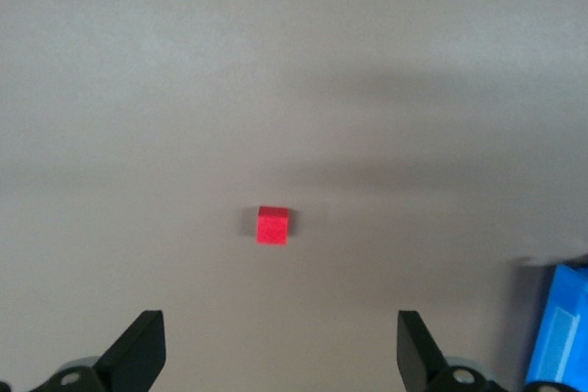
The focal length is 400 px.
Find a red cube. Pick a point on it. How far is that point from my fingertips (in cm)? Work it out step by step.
Where the fingertips would meet: at (281, 336), depth ≈ 16.4 cm
Red cube: at (273, 218), depth ≈ 45.6 cm
Forward = object depth - fingertip depth = 45.6 - 16.4 = 29.2 cm
Right of the fingertips ≈ -2.8 cm
Down from the fingertips ≈ -2.6 cm
Straight-line distance = sqrt(forward^2 + right^2 + down^2) = sqrt(29.2^2 + (-2.8)^2 + (-2.6)^2) = 29.4 cm
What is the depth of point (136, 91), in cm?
43.8
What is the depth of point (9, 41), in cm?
41.9
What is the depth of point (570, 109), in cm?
45.9
